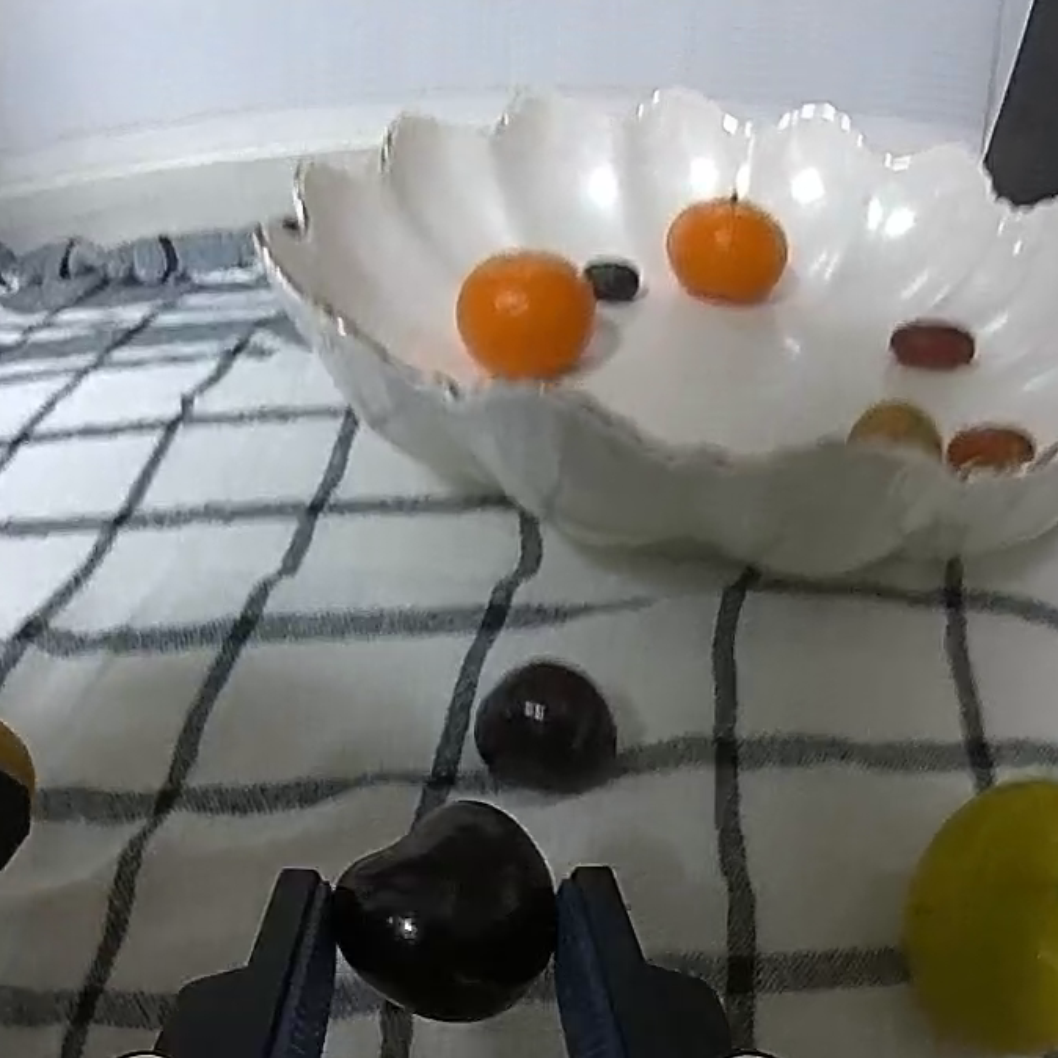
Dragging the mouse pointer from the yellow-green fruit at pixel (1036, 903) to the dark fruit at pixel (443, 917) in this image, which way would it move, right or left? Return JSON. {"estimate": "left"}
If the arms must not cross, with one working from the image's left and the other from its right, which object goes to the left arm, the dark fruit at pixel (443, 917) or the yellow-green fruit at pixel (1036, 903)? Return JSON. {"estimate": "the dark fruit"}
